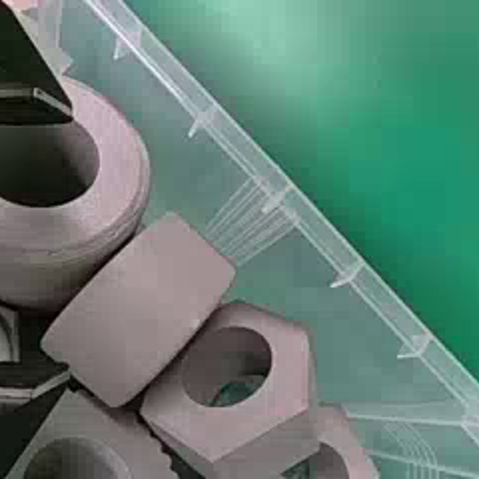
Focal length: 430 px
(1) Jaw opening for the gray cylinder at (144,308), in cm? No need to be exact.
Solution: Looks like 5cm.
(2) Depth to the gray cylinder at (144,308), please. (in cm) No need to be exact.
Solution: Roughly 19cm from the viewpoint.
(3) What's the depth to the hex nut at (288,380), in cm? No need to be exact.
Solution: The hex nut at (288,380) sits about 21cm away.
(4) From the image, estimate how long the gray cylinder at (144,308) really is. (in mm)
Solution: That's around 84mm.
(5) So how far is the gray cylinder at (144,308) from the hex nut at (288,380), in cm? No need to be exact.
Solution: Looks like 8cm.
